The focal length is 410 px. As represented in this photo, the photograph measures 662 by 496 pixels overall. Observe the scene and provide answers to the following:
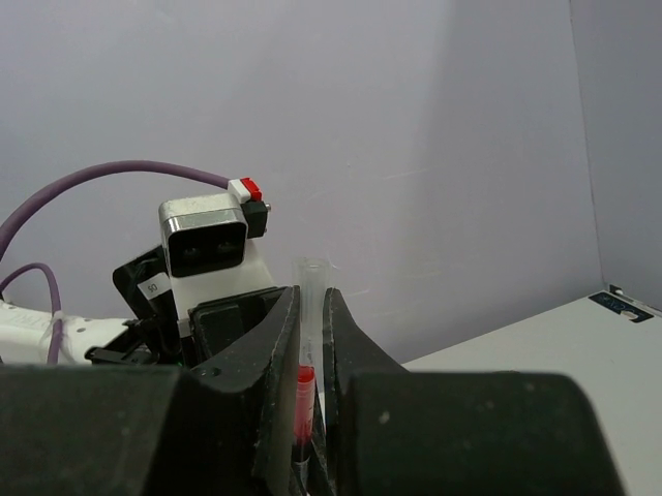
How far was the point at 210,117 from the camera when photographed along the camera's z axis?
2.067ft

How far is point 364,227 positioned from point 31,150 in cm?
53.6

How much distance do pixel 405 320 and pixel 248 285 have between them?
570 millimetres

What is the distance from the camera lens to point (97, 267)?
666 mm

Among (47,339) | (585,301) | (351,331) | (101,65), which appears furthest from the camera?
(585,301)

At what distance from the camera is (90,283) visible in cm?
67.1

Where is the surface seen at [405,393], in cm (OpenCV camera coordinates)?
(0.6, 1.1, 3.3)

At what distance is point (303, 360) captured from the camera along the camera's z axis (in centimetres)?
15.0

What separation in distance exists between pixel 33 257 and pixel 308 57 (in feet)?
1.79

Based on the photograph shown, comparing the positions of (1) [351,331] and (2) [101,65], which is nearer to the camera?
(1) [351,331]

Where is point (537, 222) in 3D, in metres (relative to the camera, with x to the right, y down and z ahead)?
(0.380, -0.058, 0.743)

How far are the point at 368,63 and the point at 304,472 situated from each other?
1.997ft

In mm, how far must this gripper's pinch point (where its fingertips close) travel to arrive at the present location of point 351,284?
589

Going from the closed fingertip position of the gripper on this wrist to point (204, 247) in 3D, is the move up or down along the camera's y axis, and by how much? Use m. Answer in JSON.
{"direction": "up", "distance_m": 0.020}

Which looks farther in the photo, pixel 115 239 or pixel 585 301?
pixel 585 301

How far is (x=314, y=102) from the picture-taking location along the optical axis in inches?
25.31

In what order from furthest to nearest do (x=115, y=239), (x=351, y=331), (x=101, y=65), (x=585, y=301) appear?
(x=585, y=301)
(x=115, y=239)
(x=101, y=65)
(x=351, y=331)

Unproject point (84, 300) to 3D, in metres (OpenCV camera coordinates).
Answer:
(-0.417, 0.078, 0.678)

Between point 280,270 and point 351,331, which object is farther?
point 280,270

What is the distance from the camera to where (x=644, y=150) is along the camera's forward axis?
605 millimetres

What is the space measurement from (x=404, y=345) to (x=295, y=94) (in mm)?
494

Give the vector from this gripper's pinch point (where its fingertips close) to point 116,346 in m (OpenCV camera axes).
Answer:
(-0.175, 0.061, 0.189)

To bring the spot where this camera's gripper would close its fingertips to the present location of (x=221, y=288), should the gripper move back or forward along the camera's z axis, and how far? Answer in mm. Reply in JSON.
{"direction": "forward", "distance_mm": 86}

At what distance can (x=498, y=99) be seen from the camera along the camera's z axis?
67.3 cm

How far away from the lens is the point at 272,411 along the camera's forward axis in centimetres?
7.9

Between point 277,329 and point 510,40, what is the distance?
2.375 ft

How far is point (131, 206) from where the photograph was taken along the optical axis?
2.117ft
